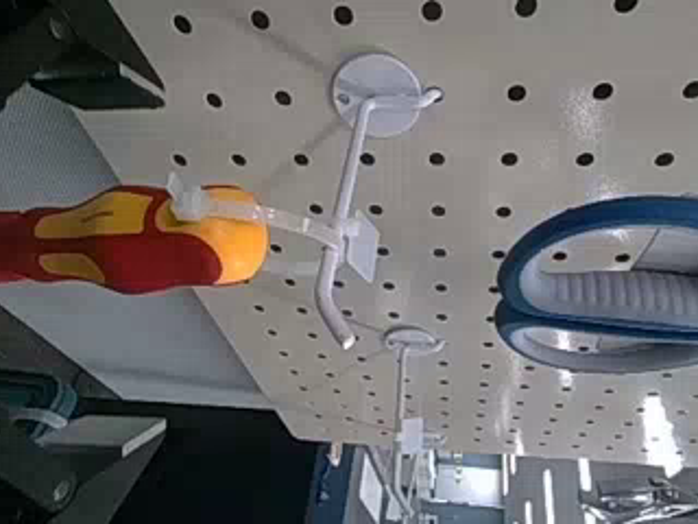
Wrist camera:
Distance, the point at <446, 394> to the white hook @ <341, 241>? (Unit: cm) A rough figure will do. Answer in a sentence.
Taking depth into account, the point at <446, 394> and the white hook @ <341, 241> are 26 cm apart.
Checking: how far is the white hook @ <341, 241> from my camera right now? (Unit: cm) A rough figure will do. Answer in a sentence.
The photo places the white hook @ <341, 241> at a depth of 13 cm.
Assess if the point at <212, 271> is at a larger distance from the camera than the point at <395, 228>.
no
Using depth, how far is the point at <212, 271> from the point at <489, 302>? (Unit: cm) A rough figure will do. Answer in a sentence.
The real-world distance between the point at <212, 271> and the point at <489, 302> is approximately 18 cm.
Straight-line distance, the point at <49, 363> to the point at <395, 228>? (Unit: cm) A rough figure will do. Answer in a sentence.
The segment joining the point at <49, 363> and the point at <395, 228> has a length of 47 cm.
